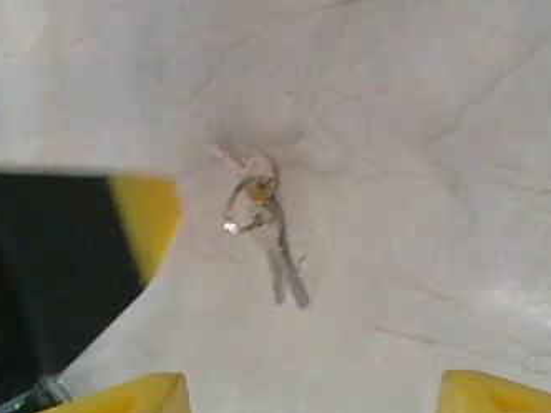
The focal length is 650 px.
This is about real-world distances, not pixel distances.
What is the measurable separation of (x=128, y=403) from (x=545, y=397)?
5.1 cm

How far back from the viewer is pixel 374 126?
188mm

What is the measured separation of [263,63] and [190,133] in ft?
0.187

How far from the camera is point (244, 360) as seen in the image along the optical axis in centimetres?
26.5

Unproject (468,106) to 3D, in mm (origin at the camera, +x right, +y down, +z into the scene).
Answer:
(49, -25, 162)

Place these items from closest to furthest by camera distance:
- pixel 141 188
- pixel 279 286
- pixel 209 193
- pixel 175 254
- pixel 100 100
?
pixel 141 188 → pixel 279 286 → pixel 209 193 → pixel 175 254 → pixel 100 100

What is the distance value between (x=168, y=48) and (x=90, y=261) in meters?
0.116

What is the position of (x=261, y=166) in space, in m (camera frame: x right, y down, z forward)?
(-0.005, -0.014, 0.233)

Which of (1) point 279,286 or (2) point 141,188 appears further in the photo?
(1) point 279,286

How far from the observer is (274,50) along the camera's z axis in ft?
0.704

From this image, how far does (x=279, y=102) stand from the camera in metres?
0.218

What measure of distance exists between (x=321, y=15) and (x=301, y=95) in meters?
0.027

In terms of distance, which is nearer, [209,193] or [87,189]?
[87,189]

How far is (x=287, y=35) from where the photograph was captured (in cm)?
20.8

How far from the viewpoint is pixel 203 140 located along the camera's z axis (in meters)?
0.258

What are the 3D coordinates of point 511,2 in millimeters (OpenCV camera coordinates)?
(55, -48, 147)

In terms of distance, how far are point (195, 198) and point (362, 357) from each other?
0.100 metres

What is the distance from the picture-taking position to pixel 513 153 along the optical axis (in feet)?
0.508

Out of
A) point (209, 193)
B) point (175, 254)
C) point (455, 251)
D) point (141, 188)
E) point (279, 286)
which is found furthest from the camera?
point (175, 254)

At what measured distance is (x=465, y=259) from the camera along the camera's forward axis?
0.172m

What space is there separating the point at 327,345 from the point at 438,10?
0.385ft

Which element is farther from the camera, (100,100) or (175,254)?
(100,100)

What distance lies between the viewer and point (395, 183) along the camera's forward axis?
18.6cm
